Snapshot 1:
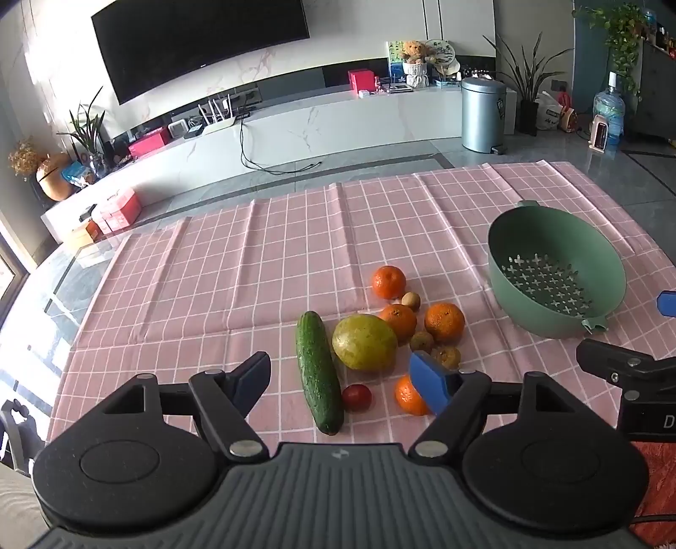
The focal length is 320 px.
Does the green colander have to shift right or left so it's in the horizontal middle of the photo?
left

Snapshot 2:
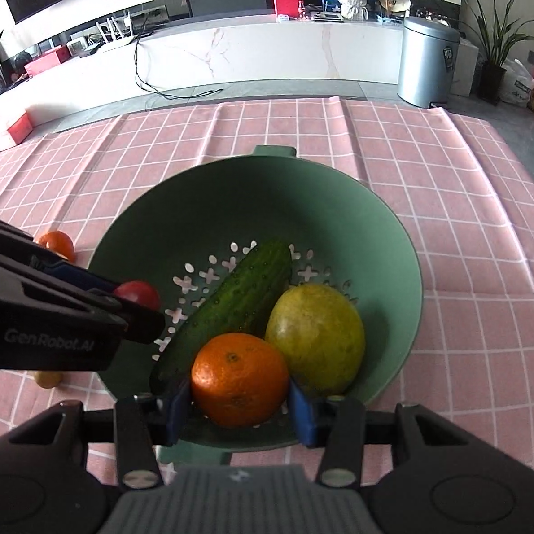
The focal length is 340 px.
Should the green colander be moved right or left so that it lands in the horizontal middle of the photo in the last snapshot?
right

